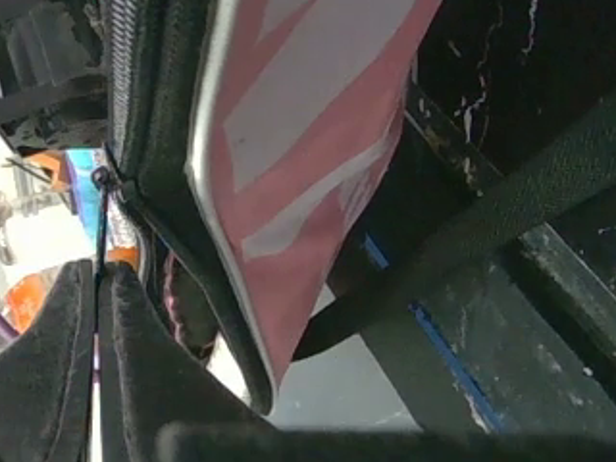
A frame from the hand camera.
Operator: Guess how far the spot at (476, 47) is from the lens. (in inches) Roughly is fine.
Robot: 12 inches
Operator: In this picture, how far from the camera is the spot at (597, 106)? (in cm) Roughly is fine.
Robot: 25 centimetres
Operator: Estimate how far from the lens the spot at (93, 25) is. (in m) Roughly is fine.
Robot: 0.41 metres
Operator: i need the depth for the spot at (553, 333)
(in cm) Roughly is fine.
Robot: 31 centimetres
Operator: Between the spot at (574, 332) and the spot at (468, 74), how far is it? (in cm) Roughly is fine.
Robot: 9 centimetres
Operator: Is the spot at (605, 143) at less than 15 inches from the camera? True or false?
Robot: true
